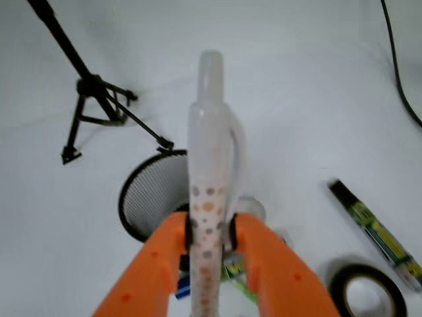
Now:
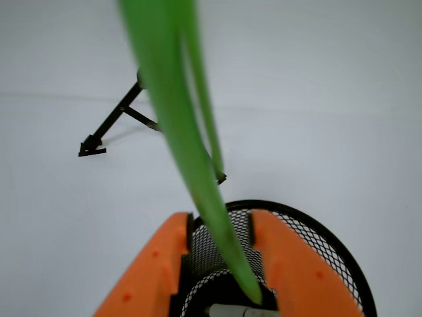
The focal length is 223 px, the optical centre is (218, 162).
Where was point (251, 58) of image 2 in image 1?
[165, 41]
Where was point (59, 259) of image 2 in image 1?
[77, 230]
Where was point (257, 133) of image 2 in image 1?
[192, 100]
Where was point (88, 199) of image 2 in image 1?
[81, 190]
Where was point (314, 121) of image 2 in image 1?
[236, 75]
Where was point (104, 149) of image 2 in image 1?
[80, 153]
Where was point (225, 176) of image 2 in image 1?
[172, 143]
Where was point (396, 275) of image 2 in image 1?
[292, 167]
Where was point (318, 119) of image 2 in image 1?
[238, 72]
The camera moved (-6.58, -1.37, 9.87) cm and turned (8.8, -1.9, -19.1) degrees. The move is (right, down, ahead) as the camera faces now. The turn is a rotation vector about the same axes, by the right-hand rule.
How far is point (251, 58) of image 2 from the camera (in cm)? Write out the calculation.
Match in image 1: (165, 41)
Lens distortion: small
Corrected for the turn = (165, 41) rotated by (-8.8, 1.9, 19.1) degrees = (210, 74)
Disparity in x = 210 − 251 = -41 px
Pixels from centre = 210 − 218 = -8 px
Depth = (focal length × move right − pixels from centre × move ahead) ÷ disparity = (223 × (-6.58) − (-8) × 9.87) ÷ (-41) = (-1467.34 − (-78.96)) ÷ (-41) = -1388.38 ÷ (-41) = 33.9 cm
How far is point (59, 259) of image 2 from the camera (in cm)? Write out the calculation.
Match in image 1: (77, 230)
Lens distortion: small
Corrected for the turn = (77, 230) rotated by (-8.8, 1.9, 19.1) degrees = (61, 216)
Disparity in y = 216 − 259 = -43 px
Pixels from centre = 216 − 162 = 54 px
Depth = (focal length × move down − pixels from centre × move ahead) ÷ disparity = (223 × (-1.37) − 54 × 9.87) ÷ (-43) = (-305.51 − 532.98) ÷ (-43) = -838.49 ÷ (-43) = 19.5 cm
